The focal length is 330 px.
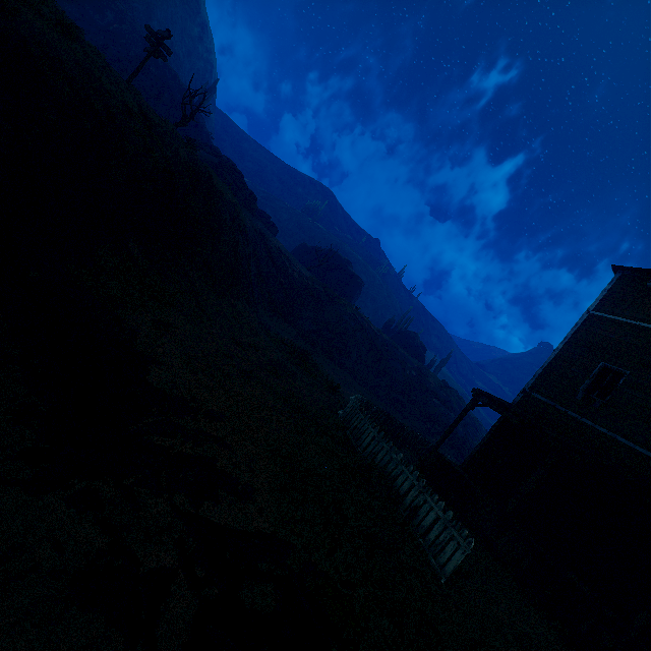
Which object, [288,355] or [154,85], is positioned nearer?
[288,355]

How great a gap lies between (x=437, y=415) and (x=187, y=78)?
56.0 meters

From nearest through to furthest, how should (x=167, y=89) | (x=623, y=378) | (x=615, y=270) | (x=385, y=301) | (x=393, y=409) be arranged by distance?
(x=623, y=378) < (x=615, y=270) < (x=393, y=409) < (x=167, y=89) < (x=385, y=301)

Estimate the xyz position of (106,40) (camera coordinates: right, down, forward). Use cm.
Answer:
(-1886, -2454, 2800)

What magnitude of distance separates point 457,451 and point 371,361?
10.1 metres

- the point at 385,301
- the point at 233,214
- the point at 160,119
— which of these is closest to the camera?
the point at 160,119

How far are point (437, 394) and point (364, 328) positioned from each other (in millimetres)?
9687

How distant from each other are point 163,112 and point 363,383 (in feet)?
107

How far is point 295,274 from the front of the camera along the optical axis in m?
30.5

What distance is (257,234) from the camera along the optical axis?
1106 inches

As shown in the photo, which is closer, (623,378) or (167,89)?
(623,378)

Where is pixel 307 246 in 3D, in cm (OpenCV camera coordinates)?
(-248, -1100, 4541)

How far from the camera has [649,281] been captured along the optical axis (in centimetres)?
1193

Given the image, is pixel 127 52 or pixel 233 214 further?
pixel 127 52

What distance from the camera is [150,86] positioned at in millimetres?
30422

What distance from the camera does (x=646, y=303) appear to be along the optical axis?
38.3 ft

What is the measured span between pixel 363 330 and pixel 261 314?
13.9 m

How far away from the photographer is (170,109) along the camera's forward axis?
108 ft

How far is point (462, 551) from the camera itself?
6.21 m

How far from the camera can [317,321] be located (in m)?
28.0

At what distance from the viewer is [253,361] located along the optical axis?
34.4ft

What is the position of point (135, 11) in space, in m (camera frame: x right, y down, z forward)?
(-21.18, -35.04, 36.34)

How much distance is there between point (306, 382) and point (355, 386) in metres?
13.2
